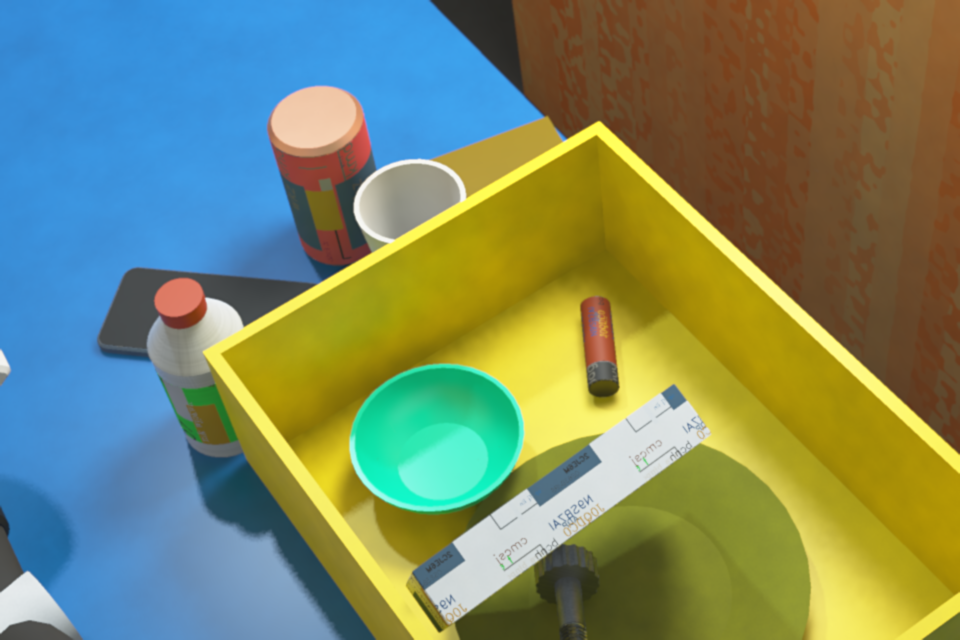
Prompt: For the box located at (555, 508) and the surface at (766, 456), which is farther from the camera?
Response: The surface at (766, 456).

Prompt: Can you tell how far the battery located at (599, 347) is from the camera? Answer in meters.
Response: It's about 1.107 m away.

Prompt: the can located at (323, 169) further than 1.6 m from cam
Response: No.

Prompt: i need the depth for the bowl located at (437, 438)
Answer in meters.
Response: Maybe 1.094 m.

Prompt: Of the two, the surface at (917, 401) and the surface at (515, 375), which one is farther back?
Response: That would be the surface at (917, 401).

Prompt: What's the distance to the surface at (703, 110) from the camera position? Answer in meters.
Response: 1.722 m.

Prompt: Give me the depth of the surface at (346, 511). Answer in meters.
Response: Depth: 1.076 m.

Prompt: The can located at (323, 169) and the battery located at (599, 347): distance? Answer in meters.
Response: Roughly 0.220 m in a straight line.

